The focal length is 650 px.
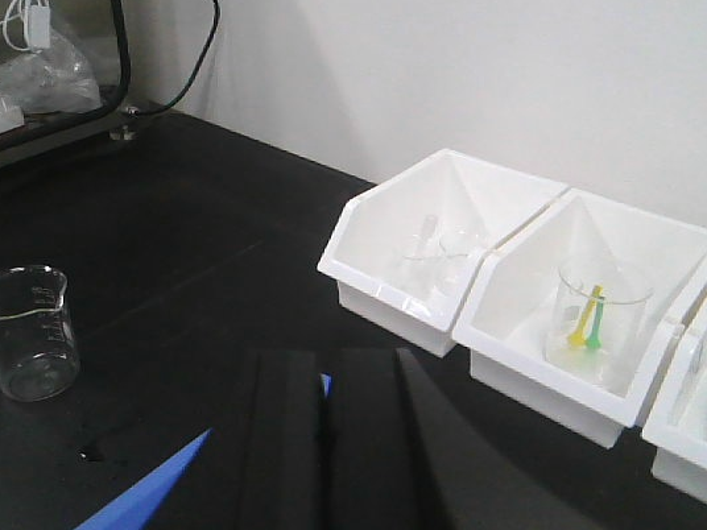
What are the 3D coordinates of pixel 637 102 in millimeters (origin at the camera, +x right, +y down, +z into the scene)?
(287, -166, 669)

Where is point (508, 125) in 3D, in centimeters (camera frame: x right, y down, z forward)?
(18.2, -16.4, 77.1)

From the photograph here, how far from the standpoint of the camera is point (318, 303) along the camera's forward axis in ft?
2.287

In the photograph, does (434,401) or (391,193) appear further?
(391,193)

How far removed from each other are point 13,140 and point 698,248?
33.16 inches

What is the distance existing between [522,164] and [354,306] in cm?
27.8

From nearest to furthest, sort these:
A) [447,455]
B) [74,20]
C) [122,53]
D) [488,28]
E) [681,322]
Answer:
1. [447,455]
2. [681,322]
3. [488,28]
4. [74,20]
5. [122,53]

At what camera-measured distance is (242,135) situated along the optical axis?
1080 mm

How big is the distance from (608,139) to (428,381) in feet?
2.195

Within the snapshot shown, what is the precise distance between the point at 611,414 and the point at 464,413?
0.121 m

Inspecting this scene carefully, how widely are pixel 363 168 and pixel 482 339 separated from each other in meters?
0.453

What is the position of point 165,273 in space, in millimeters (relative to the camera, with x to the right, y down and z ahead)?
(-214, 10, 737)

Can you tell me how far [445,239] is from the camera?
0.754m

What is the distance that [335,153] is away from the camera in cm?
96.9

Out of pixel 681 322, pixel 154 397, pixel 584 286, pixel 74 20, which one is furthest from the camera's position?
pixel 74 20

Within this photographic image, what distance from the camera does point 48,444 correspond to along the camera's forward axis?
0.535m

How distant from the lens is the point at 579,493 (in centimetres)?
50.9

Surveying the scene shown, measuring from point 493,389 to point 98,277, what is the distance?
0.444 metres

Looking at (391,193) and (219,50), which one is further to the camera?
(219,50)

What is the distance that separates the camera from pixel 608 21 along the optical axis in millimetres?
654

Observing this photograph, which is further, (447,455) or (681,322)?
(681,322)

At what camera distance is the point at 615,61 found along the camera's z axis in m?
0.666

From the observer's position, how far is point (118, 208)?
33.86 inches
